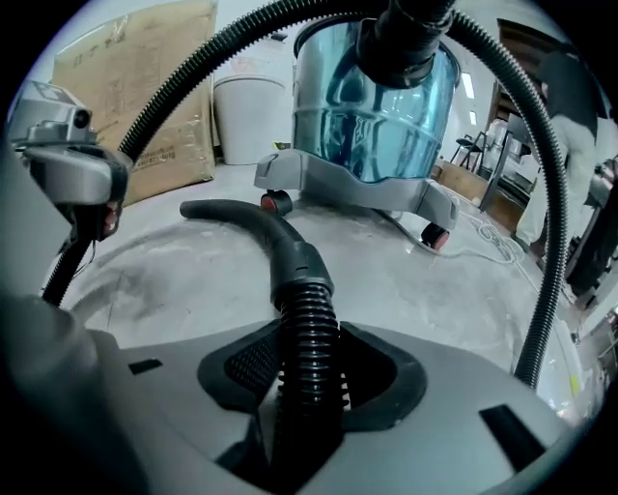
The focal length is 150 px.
Could you work out the distance between the hose @ (310, 337) and the surface at (265, 250)? (Unit: mm) Just the number. Answer: 135
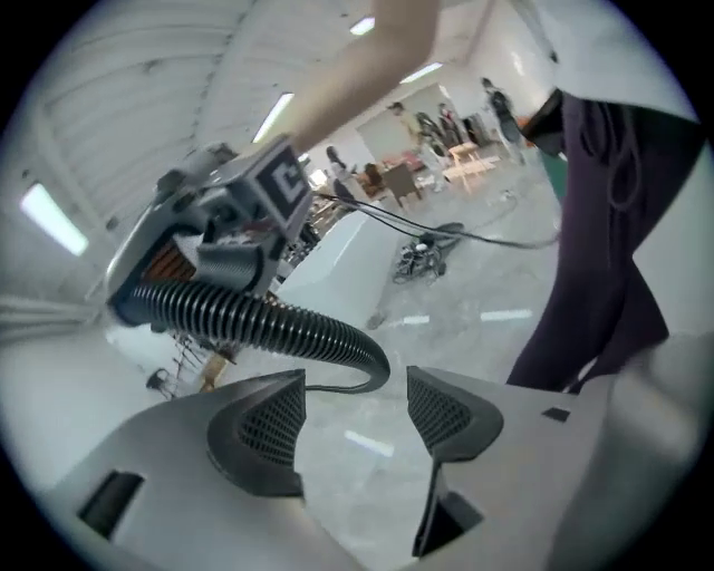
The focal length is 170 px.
Could you work out the distance between the surface at (375, 224) and the surface at (233, 279)? (Unit: mm) Just the number. Answer: 1718
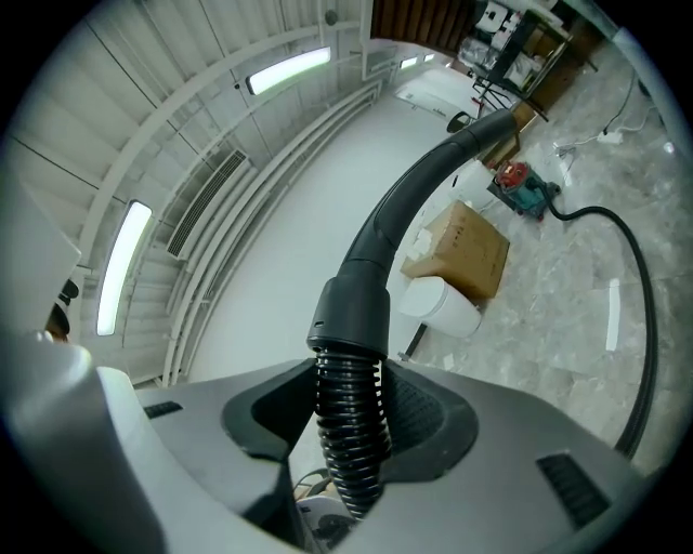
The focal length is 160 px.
Could you work out the distance between the surface at (234, 364) and the surface at (403, 149)? (Unit: mm) Just the number. Answer: 4079
